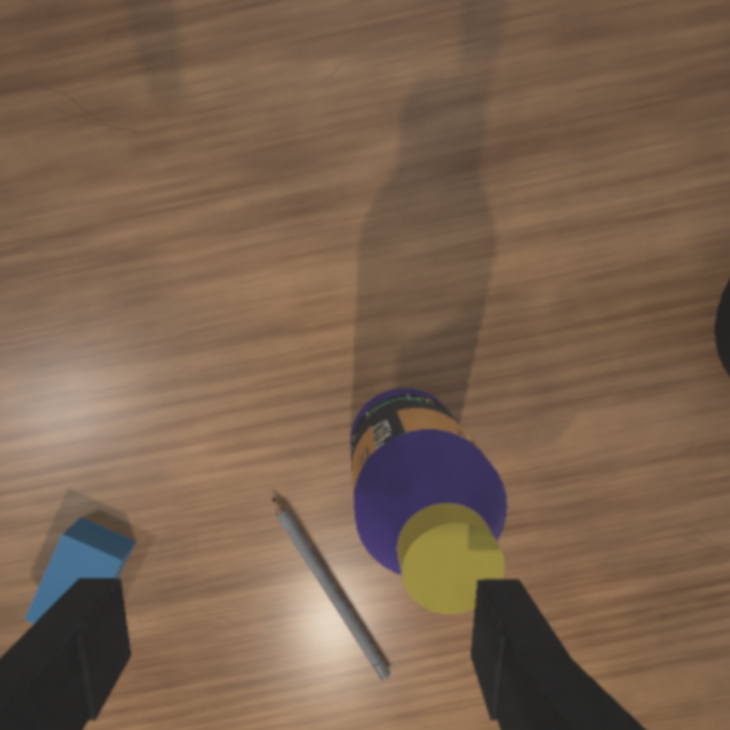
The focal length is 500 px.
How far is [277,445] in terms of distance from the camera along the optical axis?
0.850 ft

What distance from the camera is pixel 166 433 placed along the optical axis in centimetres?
25.5

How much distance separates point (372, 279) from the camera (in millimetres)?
247

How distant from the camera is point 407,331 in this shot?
0.827ft

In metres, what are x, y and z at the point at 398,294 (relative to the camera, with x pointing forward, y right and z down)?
(0.249, 0.016, -0.034)

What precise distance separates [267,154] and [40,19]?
107 mm

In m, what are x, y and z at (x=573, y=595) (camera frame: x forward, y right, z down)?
(0.283, 0.120, 0.133)

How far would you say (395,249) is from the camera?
24.5 centimetres

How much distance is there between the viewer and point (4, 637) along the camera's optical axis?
27.0 centimetres

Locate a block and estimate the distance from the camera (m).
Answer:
(80, 559), 0.245 m

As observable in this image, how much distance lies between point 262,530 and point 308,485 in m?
0.037

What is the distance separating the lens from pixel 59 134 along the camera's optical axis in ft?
0.754

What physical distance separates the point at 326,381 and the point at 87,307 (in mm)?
120

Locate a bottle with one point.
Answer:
(426,499)

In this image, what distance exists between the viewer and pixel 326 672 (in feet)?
0.932

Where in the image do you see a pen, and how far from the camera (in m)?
(331, 589), 0.267 m

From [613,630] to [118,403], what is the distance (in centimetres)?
30.6
